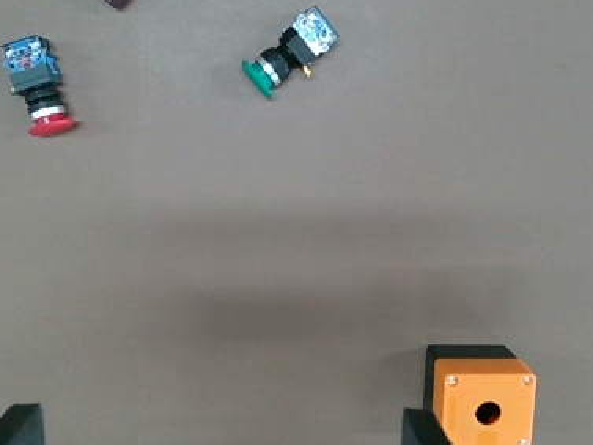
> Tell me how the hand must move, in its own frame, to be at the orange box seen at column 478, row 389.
right: 19.1 centimeters / down: 14.0 centimeters / forward: 33.1 centimeters
